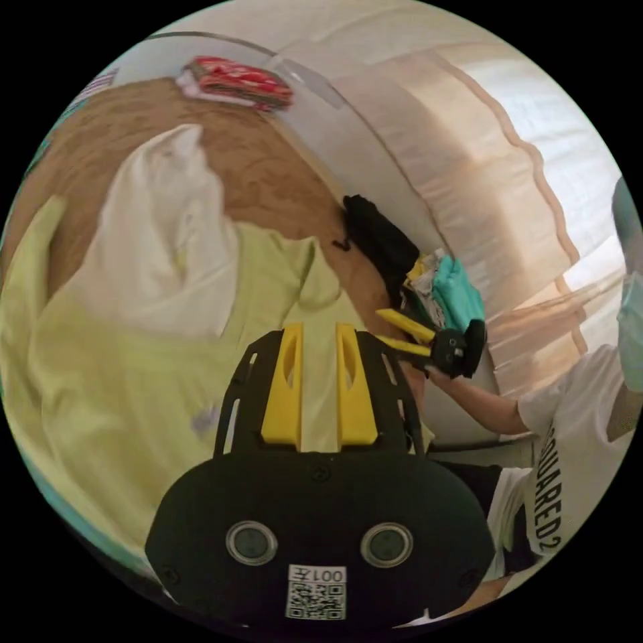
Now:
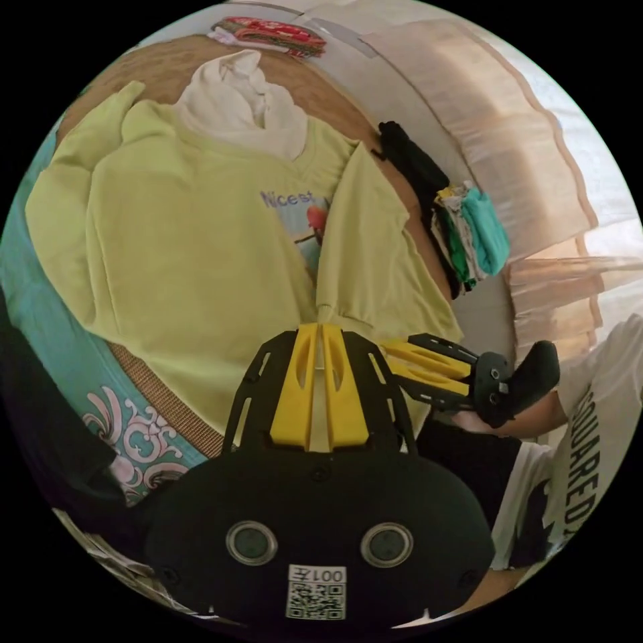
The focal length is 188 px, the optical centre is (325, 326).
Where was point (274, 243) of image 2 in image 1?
hidden
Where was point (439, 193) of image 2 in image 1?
[409, 274]
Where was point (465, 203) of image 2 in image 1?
[437, 285]
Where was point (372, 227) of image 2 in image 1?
[329, 387]
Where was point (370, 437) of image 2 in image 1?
on the gripper
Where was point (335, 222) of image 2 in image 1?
hidden
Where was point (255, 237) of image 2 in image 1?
hidden
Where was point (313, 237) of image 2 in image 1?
hidden
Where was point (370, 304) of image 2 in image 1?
hidden
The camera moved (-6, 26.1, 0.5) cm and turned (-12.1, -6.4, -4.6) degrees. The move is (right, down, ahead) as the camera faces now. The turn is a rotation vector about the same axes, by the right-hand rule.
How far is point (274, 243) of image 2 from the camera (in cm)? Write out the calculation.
Same point in image 1: hidden, so can't triangulate
Depth: about 24.2 cm
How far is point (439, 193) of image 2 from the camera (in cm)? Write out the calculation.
Same point in image 1: (409, 274)
Lens distortion: too large to triangulate
Depth: about 61.3 cm
